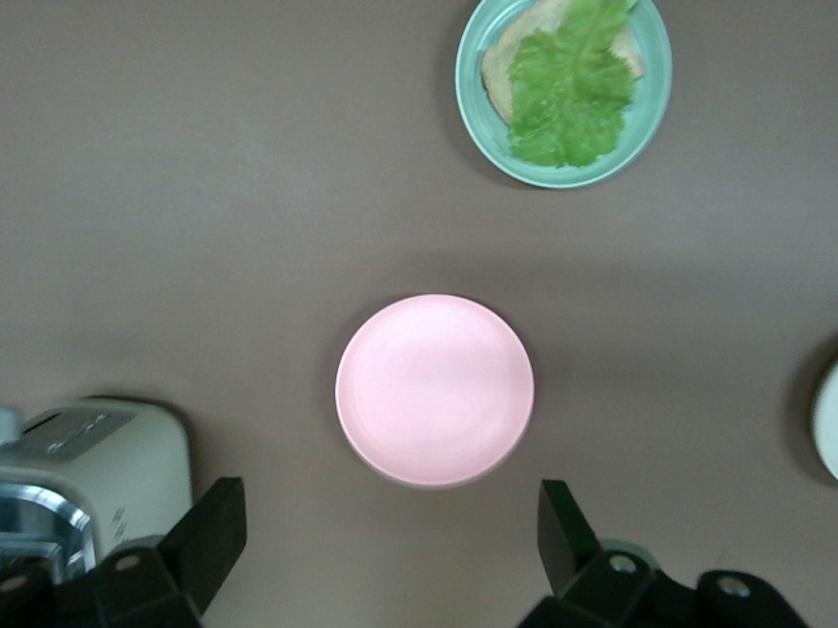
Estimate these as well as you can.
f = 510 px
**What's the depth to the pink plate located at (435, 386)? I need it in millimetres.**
About 530 mm

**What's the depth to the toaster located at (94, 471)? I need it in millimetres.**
About 382 mm

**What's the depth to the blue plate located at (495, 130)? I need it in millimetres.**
About 485 mm

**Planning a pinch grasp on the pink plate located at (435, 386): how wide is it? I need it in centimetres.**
About 20.1 cm

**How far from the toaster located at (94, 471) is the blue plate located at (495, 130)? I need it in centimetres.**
About 44.8 cm

